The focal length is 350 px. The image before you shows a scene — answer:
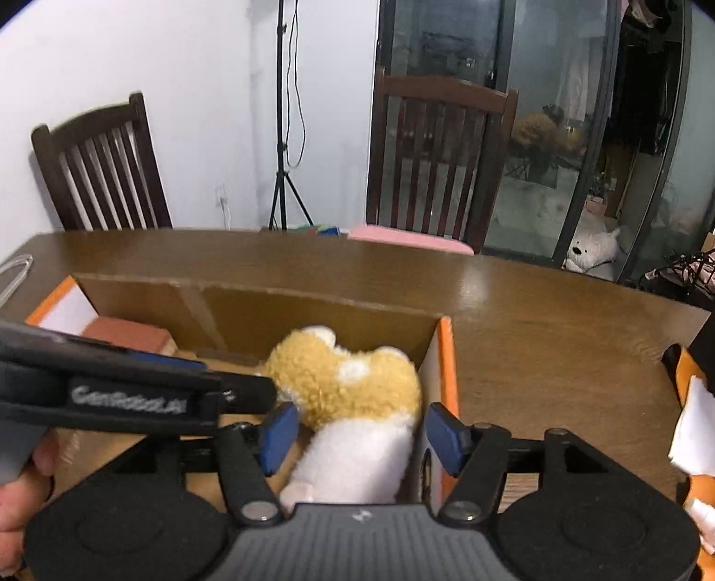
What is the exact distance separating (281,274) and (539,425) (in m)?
0.286

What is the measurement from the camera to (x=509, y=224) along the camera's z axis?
184.8cm

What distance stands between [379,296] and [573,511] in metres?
0.296

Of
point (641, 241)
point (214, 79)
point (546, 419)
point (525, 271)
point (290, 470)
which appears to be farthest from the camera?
point (641, 241)

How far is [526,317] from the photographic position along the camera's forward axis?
12.79 inches

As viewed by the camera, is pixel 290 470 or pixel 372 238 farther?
pixel 372 238

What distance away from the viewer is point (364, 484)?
0.142 meters

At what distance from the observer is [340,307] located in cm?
22.0

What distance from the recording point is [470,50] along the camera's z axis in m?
1.320

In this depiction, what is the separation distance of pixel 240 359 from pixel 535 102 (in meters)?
1.824

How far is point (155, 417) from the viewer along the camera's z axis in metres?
0.076

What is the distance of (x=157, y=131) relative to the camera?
90.6 centimetres

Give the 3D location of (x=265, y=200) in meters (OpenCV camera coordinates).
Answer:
(-0.504, -0.504, 1.820)

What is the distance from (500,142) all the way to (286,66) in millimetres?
1046

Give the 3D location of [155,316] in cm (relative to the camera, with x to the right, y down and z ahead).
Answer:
(-16.3, 1.7, 24.6)

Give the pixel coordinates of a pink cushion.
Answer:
(408, 236)

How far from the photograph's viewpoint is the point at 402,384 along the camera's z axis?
178mm

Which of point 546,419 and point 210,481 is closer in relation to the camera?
point 210,481

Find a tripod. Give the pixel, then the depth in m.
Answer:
(280,133), 1.397 m

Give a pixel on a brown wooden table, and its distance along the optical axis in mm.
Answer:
(548,326), 315 mm
